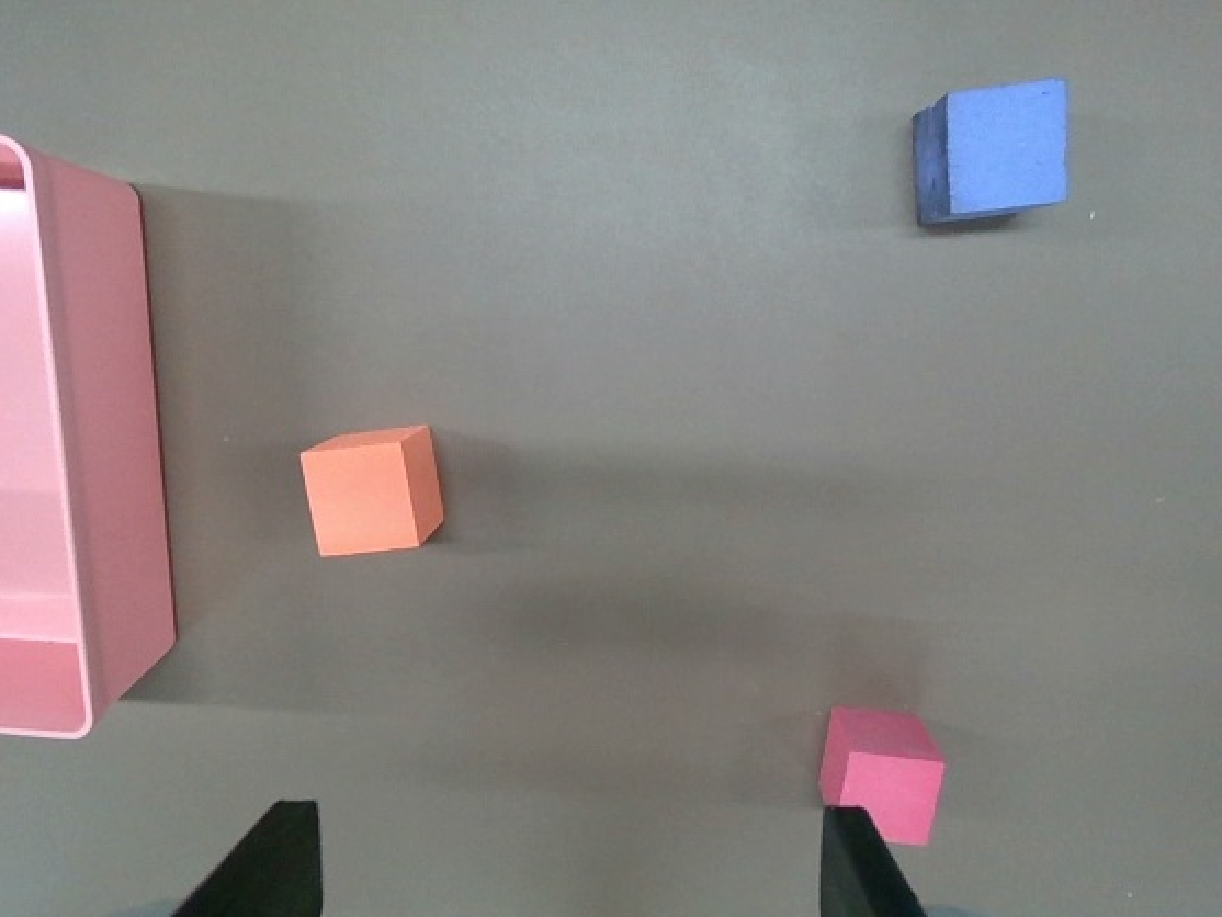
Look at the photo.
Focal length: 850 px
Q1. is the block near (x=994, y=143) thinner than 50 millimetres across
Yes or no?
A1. No.

